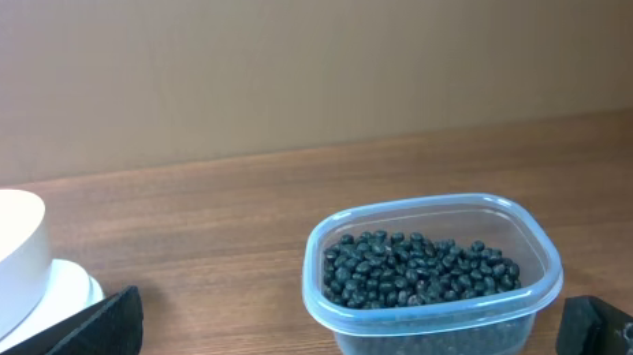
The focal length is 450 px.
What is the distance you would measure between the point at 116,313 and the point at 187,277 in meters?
0.349

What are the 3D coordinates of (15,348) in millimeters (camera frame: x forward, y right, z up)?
(73, -45, -26)

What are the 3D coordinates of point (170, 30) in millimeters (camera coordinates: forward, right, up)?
(581, -187, 190)

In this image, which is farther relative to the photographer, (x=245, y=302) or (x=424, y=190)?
(x=424, y=190)

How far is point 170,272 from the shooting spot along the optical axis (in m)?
0.434

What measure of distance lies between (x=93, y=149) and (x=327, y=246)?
18.83 inches

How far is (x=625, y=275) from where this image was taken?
33.2cm

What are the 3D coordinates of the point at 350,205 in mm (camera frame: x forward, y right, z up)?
(489, 39, -30)

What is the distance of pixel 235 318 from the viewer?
36.7cm

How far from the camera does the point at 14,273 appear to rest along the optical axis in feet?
1.040

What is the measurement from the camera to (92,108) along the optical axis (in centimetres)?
63.4

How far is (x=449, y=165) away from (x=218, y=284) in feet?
0.989

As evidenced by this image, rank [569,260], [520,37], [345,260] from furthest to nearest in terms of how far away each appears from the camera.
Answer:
[520,37]
[569,260]
[345,260]

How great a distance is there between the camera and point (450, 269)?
30.6 centimetres

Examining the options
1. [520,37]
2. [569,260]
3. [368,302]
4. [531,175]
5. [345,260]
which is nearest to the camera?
[368,302]

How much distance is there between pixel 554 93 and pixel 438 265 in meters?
0.437

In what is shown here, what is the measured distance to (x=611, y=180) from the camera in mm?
450

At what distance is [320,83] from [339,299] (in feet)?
1.268

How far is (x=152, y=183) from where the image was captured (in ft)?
2.005

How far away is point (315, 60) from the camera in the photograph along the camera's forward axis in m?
0.595

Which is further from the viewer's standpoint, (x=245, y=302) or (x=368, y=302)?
(x=245, y=302)

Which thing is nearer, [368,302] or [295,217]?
[368,302]

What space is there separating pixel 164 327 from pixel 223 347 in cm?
6.0
